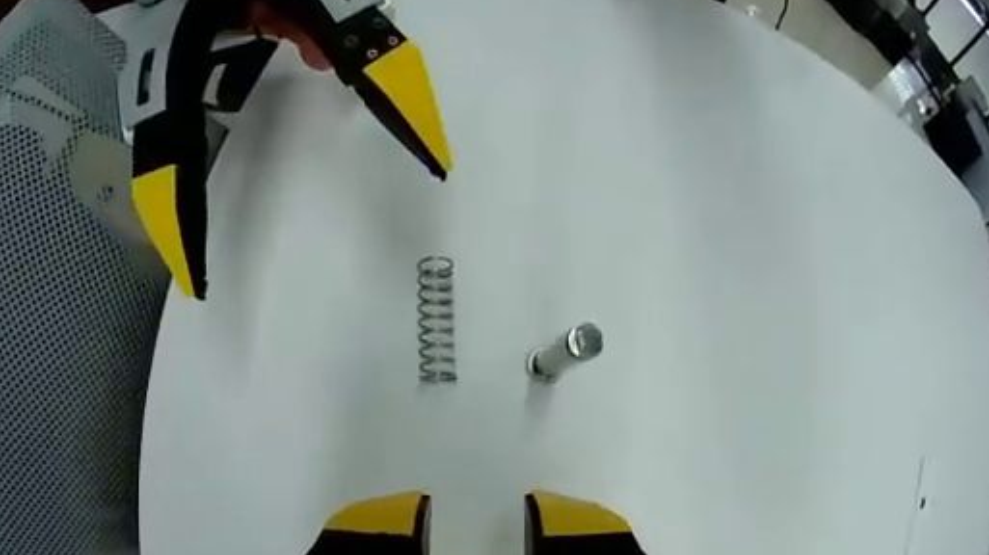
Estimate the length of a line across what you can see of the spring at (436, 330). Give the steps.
Real size ~ 5.6 cm
Edge pixels: (434, 257), (438, 382)
Size in the image = sqrt((438 - 434)**2 + (382 - 257)**2) = 125 px
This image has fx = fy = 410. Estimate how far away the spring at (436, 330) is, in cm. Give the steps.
Depth = focal length * real size / size in the image = 410 * 5.6 / 125 = 18.4 cm
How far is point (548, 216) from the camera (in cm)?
18.9
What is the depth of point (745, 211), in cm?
19.6
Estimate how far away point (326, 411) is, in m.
0.164
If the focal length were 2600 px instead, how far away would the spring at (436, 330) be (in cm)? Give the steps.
Depth = focal length * real size / size in the image = 2600 * 5.6 / 125 = 116.5 cm
